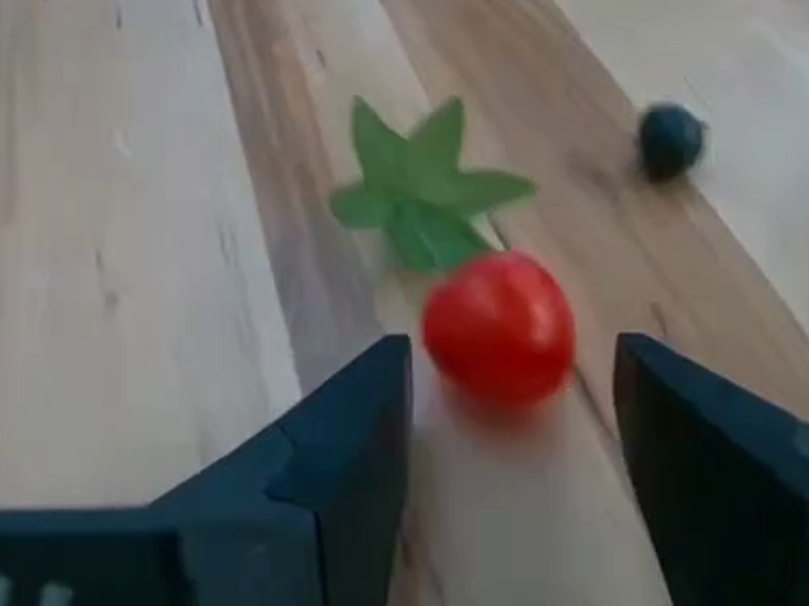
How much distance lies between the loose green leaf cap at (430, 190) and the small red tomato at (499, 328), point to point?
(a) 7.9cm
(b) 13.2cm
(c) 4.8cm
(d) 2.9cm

c

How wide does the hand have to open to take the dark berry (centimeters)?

1.4cm

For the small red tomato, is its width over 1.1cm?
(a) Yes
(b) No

a

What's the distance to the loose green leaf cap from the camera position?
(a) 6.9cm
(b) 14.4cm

b

